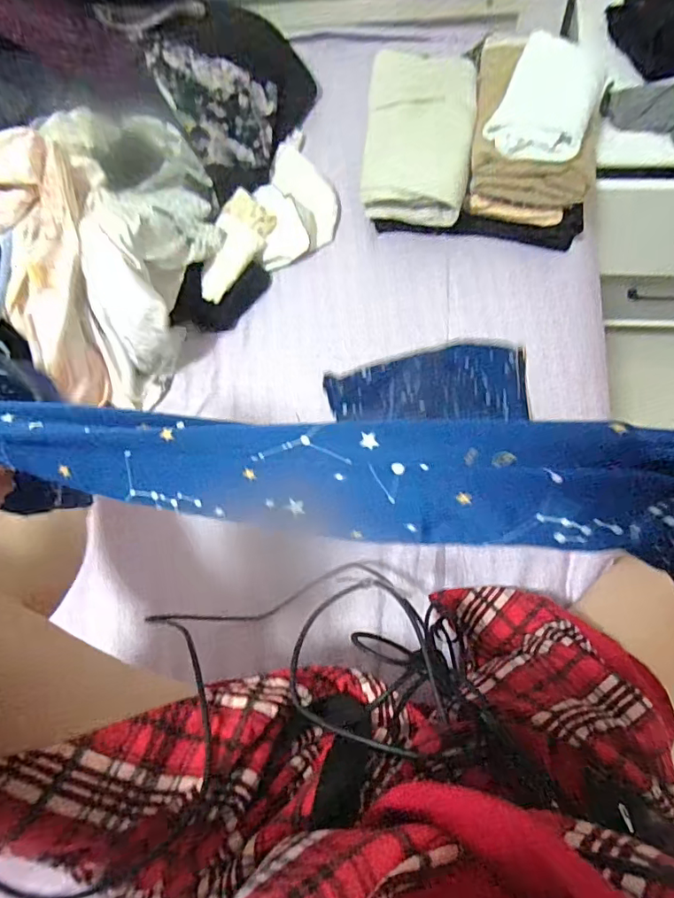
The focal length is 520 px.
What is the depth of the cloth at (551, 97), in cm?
68.1
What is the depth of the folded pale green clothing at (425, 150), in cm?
72.1
